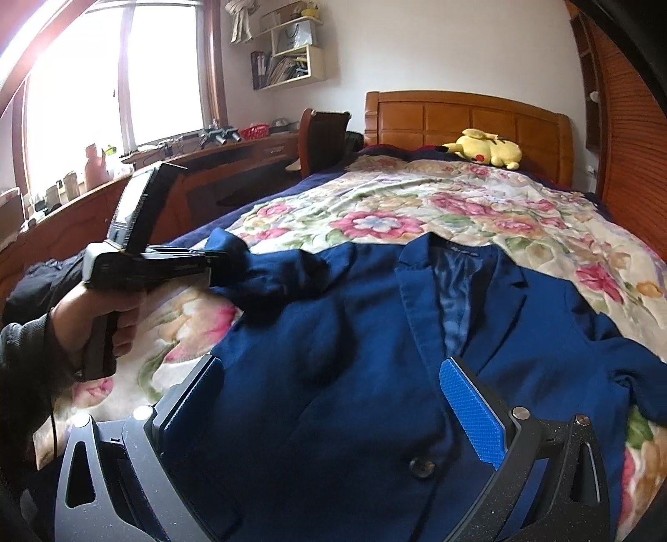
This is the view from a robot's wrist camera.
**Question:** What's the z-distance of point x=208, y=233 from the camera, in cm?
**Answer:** 60.8

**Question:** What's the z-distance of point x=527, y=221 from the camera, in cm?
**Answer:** 56.7

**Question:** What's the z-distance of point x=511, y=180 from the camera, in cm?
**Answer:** 95.0

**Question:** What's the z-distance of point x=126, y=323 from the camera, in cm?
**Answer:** 18.3

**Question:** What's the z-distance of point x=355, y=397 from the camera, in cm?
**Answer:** 20.5

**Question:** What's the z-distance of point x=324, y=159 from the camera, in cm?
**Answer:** 122.0

